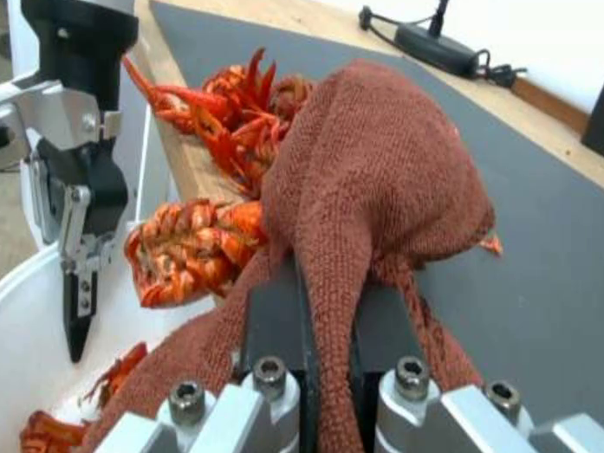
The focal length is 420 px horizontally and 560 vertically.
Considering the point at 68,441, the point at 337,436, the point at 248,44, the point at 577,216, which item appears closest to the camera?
the point at 337,436

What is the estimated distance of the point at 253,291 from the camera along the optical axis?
0.358 ft

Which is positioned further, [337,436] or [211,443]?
[337,436]

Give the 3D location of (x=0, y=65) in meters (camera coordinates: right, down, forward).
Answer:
(-1.580, -0.633, 2.152)

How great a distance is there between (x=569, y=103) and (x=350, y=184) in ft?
2.334

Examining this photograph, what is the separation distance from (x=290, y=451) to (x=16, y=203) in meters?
1.614

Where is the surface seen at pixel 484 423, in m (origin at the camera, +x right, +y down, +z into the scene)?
(0.029, 0.024, 0.068)

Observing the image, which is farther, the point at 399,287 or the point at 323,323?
the point at 399,287

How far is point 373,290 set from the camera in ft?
0.369

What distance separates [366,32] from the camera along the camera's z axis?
76.5cm

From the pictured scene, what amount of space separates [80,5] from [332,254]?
0.222 metres

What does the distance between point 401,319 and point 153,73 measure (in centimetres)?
28.2

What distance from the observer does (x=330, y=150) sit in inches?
5.24

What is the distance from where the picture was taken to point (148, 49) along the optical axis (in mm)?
361

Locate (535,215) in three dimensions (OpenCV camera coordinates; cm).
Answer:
(18.0, -0.6, 33.5)

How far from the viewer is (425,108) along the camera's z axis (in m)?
0.154

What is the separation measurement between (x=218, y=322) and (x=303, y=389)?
0.045 meters

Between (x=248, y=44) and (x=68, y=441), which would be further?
(x=248, y=44)

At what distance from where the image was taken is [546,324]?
219mm

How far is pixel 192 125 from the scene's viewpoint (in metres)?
0.255

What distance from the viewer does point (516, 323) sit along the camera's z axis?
212 millimetres

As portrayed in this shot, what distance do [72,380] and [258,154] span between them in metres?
0.209

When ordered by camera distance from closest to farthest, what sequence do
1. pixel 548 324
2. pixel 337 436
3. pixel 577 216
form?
1. pixel 337 436
2. pixel 548 324
3. pixel 577 216
